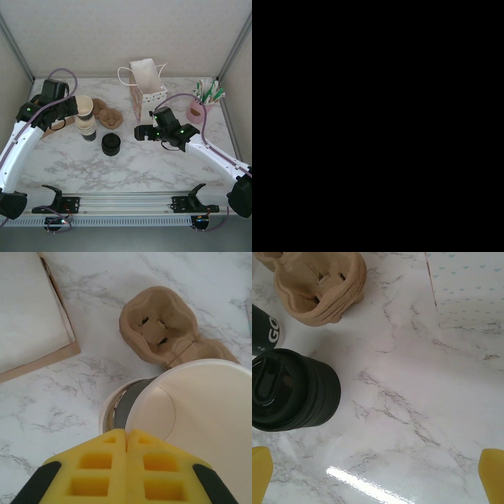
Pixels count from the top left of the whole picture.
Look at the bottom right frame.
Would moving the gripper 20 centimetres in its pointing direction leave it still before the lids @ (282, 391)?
no
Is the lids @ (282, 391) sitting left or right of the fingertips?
Going by the photo, left.
